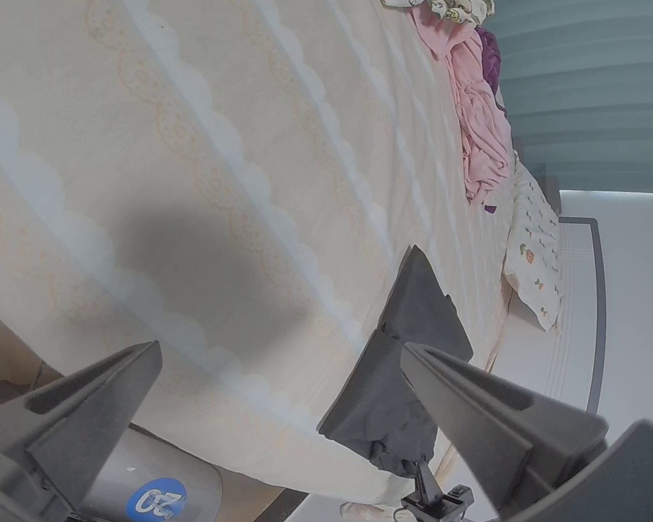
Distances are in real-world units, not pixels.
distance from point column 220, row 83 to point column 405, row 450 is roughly 41.9 centimetres
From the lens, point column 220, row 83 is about 10.1 centimetres away.
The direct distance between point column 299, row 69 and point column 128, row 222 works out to 13.4 centimetres.
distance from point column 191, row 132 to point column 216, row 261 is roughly 6.1 centimetres
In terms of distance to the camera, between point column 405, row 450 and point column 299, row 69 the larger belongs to point column 405, row 450.
